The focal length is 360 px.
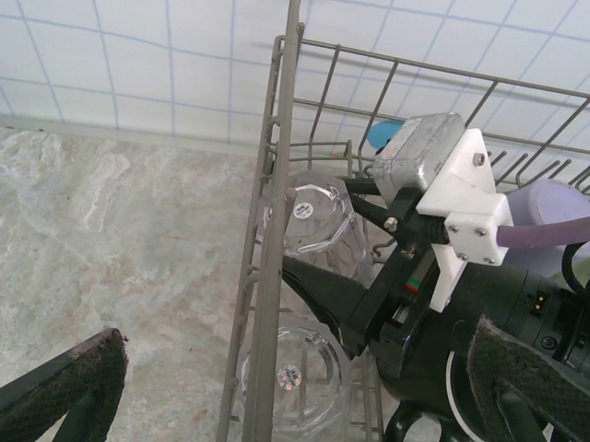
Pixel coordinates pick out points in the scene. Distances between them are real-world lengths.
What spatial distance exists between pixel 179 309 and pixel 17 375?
0.431 ft

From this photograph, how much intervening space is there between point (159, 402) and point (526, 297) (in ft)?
0.902

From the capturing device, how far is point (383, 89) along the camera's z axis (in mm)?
438

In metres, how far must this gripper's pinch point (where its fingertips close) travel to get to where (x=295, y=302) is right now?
0.247

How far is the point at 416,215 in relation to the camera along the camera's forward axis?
144 millimetres

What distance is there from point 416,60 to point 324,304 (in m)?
0.352

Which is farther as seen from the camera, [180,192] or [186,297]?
[180,192]

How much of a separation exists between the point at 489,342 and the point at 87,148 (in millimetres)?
475

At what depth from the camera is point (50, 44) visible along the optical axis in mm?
398

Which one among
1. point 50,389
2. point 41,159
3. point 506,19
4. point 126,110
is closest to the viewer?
point 50,389

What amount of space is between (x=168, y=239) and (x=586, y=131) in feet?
1.874

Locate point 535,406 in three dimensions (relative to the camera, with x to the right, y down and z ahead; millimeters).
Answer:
(48, 37, 71)

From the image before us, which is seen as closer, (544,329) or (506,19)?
(544,329)

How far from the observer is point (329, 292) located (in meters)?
0.183

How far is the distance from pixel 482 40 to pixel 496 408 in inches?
16.95

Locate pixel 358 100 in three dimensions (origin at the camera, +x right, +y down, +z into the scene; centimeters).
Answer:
(8.2, -15.5, 45.9)

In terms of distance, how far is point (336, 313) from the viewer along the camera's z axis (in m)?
0.175

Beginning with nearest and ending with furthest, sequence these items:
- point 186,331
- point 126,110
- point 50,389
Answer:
point 50,389 → point 186,331 → point 126,110

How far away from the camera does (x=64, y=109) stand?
465 mm

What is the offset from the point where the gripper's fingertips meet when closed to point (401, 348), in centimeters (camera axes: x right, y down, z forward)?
(4.8, 2.5, 6.9)

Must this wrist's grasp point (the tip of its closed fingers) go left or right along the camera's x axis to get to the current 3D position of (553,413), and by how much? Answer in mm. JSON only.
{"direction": "right", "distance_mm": 47}

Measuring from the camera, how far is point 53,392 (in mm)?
68

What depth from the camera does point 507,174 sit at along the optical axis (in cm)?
51.6

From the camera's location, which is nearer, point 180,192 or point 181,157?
point 180,192

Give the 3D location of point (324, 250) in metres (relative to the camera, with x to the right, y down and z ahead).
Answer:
(0.018, 0.017, 0.219)

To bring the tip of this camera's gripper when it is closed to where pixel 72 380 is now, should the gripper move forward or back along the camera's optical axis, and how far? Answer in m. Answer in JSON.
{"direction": "back", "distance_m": 0.023}

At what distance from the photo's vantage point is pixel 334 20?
381 mm
